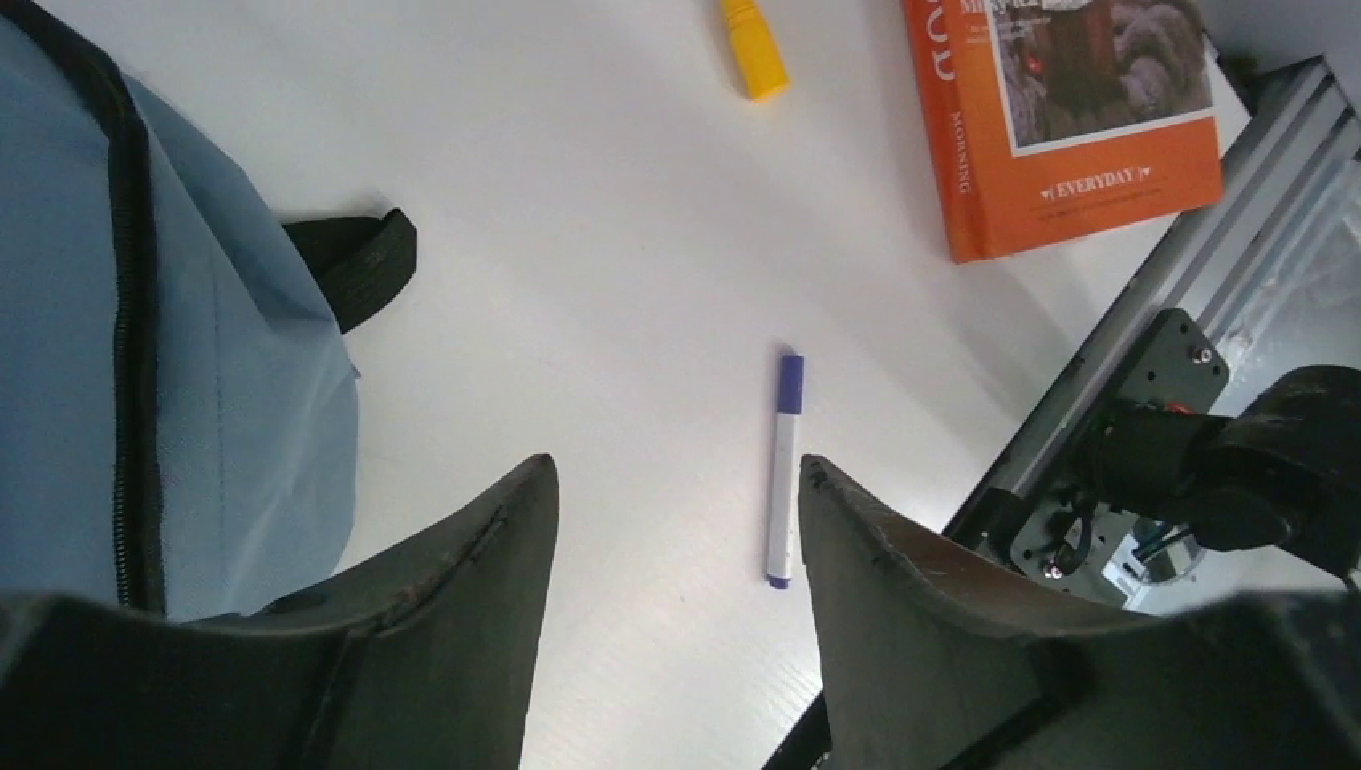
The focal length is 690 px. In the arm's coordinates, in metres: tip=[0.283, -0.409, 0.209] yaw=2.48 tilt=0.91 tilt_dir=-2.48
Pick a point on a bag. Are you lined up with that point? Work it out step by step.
Bag: pixel (182, 401)
Spot straight below the gripper: (561, 422)
Error right in the picture ≈ -0.123 m
Error up in the picture ≈ 0.013 m
Picture right, in the arm's axes = (cos(yaw), sin(yaw)) = (cos(2.48), sin(2.48)) = (-0.789, 0.614)
Picture up, in the arm's axes = (-sin(yaw), cos(yaw)) = (-0.614, -0.789)
Move = error right * picture right + error up * picture up = -0.123 * (-0.789, 0.614) + 0.013 * (-0.614, -0.789) = (0.089, -0.086) m
Goal = tip + move = (0.283, -0.409) + (0.089, -0.086) = (0.372, -0.495) m
Distance to move = sqrt(0.089^2 + (-0.086)^2) = 0.124 m
Lined up (within 0.02 m)? 0.124 >= 0.02, so no
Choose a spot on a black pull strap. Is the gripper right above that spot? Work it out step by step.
Black pull strap: pixel (357, 249)
Spot straight below the gripper: (561, 422)
Error right in the picture ≈ -0.088 m
Error up in the picture ≈ 0.076 m
Picture right, in the arm's axes = (cos(yaw), sin(yaw)) = (cos(2.48), sin(2.48)) = (-0.789, 0.614)
Picture up, in the arm's axes = (-sin(yaw), cos(yaw)) = (-0.614, -0.789)
Move = error right * picture right + error up * picture up = -0.088 * (-0.789, 0.614) + 0.076 * (-0.614, -0.789) = (0.023, -0.114) m
Goal = tip + move = (0.283, -0.409) + (0.023, -0.114) = (0.306, -0.523) m
Distance to move = sqrt(0.023^2 + (-0.114)^2) = 0.116 m
Lined up (within 0.02 m)? 0.116 >= 0.02, so no
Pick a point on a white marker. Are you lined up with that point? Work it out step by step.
White marker: pixel (792, 364)
Spot straight below the gripper: (561, 422)
Error right in the picture ≈ 0.120 m
Error up in the picture ≈ 0.027 m
Picture right, in the arm's axes = (cos(yaw), sin(yaw)) = (cos(2.48), sin(2.48)) = (-0.789, 0.614)
Picture up, in the arm's axes = (-sin(yaw), cos(yaw)) = (-0.614, -0.789)
Move = error right * picture right + error up * picture up = 0.120 * (-0.789, 0.614) + 0.027 * (-0.614, -0.789) = (-0.111, 0.052) m
Goal = tip + move = (0.283, -0.409) + (-0.111, 0.052) = (0.172, -0.357) m
Distance to move = sqrt((-0.111)^2 + 0.052^2) = 0.123 m
Lined up (within 0.02 m)? 0.123 >= 0.02, so no
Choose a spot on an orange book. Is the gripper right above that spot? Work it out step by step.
Orange book: pixel (1064, 81)
Spot straight below the gripper: (561, 422)
Error right in the picture ≈ 0.266 m
Error up in the picture ≈ 0.182 m
Picture right, in the arm's axes = (cos(yaw), sin(yaw)) = (cos(2.48), sin(2.48)) = (-0.789, 0.614)
Picture up, in the arm's axes = (-sin(yaw), cos(yaw)) = (-0.614, -0.789)
Move = error right * picture right + error up * picture up = 0.266 * (-0.789, 0.614) + 0.182 * (-0.614, -0.789) = (-0.322, 0.020) m
Goal = tip + move = (0.283, -0.409) + (-0.322, 0.020) = (-0.039, -0.389) m
Distance to move = sqrt((-0.322)^2 + 0.020^2) = 0.323 m
Lined up (within 0.02 m)? 0.323 >= 0.02, so no
